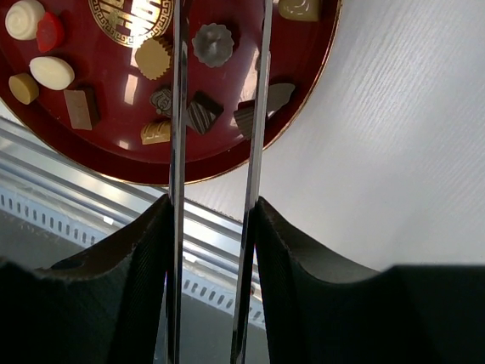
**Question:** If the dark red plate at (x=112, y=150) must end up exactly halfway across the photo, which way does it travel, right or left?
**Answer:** Right

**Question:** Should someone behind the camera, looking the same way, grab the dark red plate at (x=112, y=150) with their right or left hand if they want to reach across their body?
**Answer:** Right

